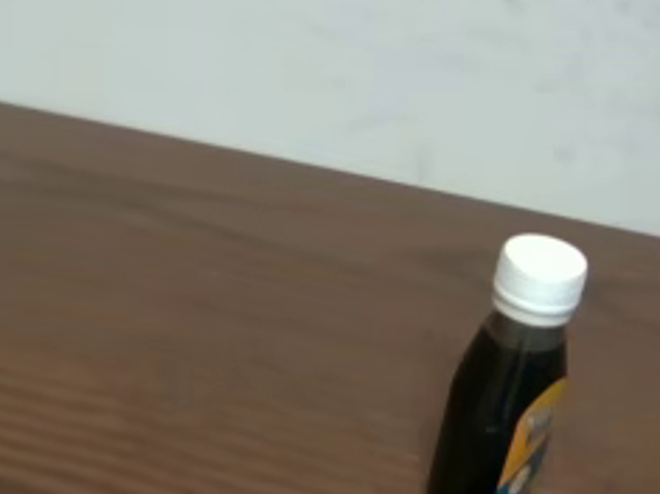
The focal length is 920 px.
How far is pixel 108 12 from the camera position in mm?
608

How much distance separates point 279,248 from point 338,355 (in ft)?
0.352

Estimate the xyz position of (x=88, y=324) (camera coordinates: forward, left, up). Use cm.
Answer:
(43.6, 11.3, -3.7)

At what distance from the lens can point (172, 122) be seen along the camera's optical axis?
0.632 meters

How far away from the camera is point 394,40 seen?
57.3cm

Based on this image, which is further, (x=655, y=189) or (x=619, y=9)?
(x=655, y=189)

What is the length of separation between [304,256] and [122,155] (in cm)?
16.5

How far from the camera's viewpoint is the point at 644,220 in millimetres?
587

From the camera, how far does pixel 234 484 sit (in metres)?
0.350

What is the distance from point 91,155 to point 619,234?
1.138 feet

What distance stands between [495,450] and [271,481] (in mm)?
91

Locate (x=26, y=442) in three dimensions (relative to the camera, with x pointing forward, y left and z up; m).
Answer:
(0.358, 0.118, -0.077)

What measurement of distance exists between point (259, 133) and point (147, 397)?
0.271 metres

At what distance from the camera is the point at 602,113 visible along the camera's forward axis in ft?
1.848

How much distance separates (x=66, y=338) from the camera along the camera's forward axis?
423 mm

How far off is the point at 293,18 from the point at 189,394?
0.279m

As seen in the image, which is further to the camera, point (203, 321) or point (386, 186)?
point (386, 186)

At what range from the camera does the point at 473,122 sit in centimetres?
58.4

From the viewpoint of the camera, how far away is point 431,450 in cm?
38.0

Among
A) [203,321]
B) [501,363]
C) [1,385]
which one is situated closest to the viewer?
[501,363]

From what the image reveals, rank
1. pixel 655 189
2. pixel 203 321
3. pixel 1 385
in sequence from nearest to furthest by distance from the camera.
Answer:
pixel 1 385, pixel 203 321, pixel 655 189

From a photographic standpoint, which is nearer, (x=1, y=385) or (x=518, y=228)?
(x=1, y=385)

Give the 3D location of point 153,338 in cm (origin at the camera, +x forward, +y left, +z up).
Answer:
(43.0, 8.2, -4.3)
